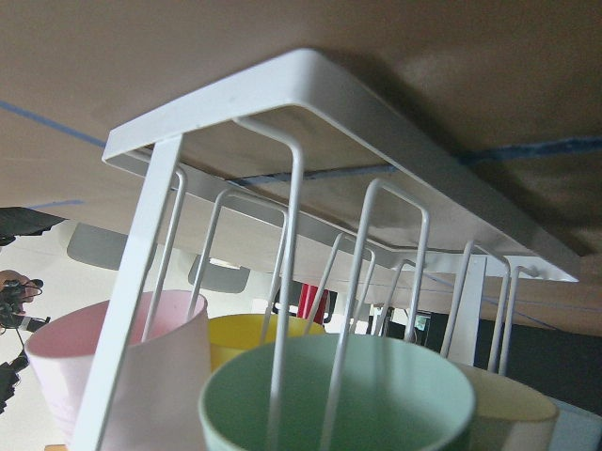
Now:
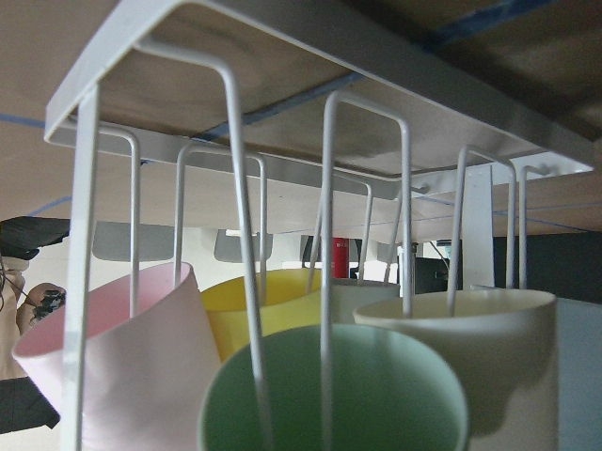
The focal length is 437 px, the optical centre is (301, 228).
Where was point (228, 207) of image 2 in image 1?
[227, 240]
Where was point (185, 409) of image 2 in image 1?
[175, 435]
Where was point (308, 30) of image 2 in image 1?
[377, 136]
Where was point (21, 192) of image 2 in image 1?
[36, 188]
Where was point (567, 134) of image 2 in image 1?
[560, 247]
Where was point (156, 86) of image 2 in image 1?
[219, 138]
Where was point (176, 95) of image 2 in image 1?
[232, 147]
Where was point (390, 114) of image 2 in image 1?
[417, 204]
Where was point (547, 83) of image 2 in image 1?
[553, 205]
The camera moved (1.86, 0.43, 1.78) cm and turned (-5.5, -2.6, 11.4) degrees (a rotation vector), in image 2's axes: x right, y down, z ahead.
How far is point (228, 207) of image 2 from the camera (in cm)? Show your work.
In image 1: (227, 240)
Lens distortion: small
Corrected for the turn = (227, 240) rotated by (5.5, 2.6, -11.4) degrees = (247, 211)
Parallax in x = 247 − 228 = 19 px
Pixels from centre = 247 − 301 = -54 px
Depth = (focal length × move right − pixels from centre × move ahead) ÷ parallax = (437 × 1.86 − (-54) × 1.78) ÷ 19 = (812.82 − (-96.12)) ÷ 19 = 908.94 ÷ 19 = 47.8 cm
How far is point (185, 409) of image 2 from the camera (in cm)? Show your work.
In image 1: (175, 435)
Lens distortion: small
Corrected for the turn = (175, 435) rotated by (5.5, 2.6, -11.4) degrees = (238, 402)
Parallax in x = 238 − 185 = 53 px
Pixels from centre = 238 − 301 = -63 px
Depth = (focal length × move right − pixels from centre × move ahead) ÷ parallax = (437 × 1.86 − (-63) × 1.78) ÷ 53 = (812.82 − (-112.14)) ÷ 53 = 924.96 ÷ 53 = 17.5 cm
